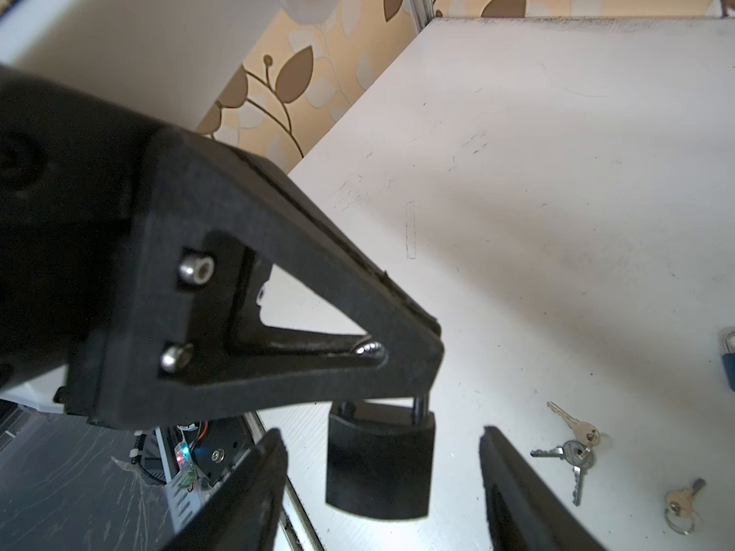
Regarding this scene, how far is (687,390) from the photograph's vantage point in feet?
0.723

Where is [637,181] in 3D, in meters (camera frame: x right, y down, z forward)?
(0.282, -0.092, 0.305)

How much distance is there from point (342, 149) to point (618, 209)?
1.401 feet

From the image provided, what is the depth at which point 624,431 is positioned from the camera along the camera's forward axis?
0.745 feet

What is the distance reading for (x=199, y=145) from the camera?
65mm

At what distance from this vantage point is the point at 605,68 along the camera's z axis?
38.9cm

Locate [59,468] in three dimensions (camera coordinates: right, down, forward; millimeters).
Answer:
(-452, 265, 488)

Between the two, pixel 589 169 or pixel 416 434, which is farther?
pixel 589 169

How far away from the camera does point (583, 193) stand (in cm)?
32.5

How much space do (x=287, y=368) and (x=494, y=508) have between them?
0.066 metres

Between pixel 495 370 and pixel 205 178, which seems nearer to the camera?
pixel 205 178

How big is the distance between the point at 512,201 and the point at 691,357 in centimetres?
21.0

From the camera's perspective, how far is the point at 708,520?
0.190 metres

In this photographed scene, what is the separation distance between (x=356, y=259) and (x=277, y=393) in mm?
39

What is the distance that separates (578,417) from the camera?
0.243m

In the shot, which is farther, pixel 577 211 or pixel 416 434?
pixel 577 211

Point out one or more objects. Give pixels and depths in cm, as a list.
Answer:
- black padlock (380,463): 8.8 cm
- single key (681,501): 19.8 cm
- table (552,166): 35.6 cm

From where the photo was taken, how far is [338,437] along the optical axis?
0.294 feet
